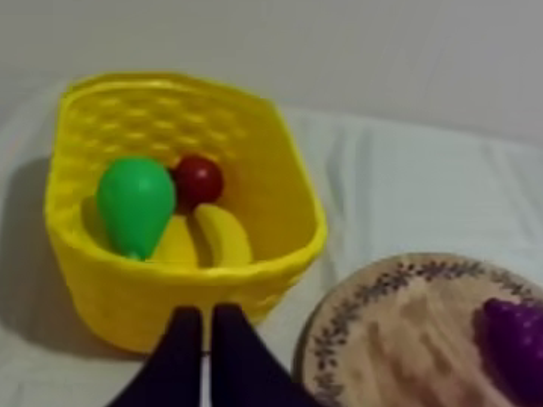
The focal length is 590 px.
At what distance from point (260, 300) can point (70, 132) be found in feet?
0.69

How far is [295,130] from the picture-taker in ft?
2.32

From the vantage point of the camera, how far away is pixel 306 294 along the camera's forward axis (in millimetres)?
503

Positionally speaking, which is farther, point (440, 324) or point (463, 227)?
point (463, 227)

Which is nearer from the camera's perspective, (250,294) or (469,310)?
(250,294)

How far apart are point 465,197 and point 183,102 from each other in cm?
35.8

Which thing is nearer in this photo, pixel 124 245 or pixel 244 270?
pixel 244 270

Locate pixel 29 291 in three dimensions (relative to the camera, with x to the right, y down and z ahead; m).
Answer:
(-0.189, 0.070, 0.429)

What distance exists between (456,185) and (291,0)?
0.976 ft

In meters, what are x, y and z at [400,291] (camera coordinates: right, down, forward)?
(0.118, 0.079, 0.522)

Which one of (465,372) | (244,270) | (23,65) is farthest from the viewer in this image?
(23,65)

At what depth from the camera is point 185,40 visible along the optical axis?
684 millimetres

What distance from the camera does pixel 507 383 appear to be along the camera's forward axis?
0.47 meters

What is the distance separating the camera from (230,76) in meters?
0.72

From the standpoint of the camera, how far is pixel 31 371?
37.6 cm

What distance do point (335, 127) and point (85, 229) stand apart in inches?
14.40

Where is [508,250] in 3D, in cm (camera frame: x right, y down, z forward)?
(26.6, 5.2, 61.3)

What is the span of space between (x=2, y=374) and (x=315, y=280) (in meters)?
0.28

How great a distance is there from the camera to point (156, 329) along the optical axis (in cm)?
38.3

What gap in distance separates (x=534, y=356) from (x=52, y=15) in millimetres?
629

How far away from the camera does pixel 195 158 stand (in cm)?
54.1

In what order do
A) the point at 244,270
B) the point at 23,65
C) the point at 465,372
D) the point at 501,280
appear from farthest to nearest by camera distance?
the point at 23,65, the point at 501,280, the point at 465,372, the point at 244,270

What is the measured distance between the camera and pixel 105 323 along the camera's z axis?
38.3cm
